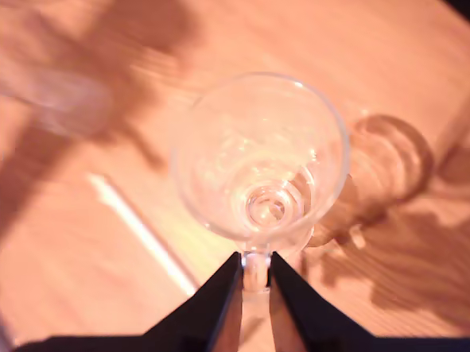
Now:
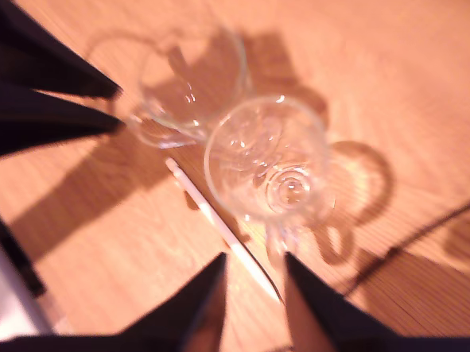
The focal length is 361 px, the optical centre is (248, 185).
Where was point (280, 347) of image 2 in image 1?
hidden
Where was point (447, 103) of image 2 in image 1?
[356, 107]
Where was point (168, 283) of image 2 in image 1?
[107, 296]
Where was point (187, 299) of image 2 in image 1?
on the gripper
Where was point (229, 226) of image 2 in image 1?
[159, 238]
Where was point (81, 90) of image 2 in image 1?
moved
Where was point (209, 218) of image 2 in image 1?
[139, 233]
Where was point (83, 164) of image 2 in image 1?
[13, 183]
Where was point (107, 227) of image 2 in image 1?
[44, 245]
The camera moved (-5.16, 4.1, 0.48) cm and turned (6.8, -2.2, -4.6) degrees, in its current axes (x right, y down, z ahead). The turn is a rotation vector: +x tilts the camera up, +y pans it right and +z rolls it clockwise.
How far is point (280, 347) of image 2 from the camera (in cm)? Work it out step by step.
In image 1: hidden, so can't triangulate
Depth ≈ 26.4 cm
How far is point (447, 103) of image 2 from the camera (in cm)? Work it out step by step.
In image 1: (356, 107)
Lens distortion: small
Corrected for the turn = (356, 107) rotated by (-6.8, 2.2, 4.6) degrees = (374, 160)
Shift in x = 374 − 447 = -73 px
Pixels from centre = 374 − 248 = 126 px
Depth = (focal length × move right − pixels from centre × move ahead) ÷ shift = (361 × (-5.16) − 126 × 0.48) ÷ (-73) = (-1862.76 − 60.48) ÷ (-73) = -1923.24 ÷ (-73) = 26.3 cm
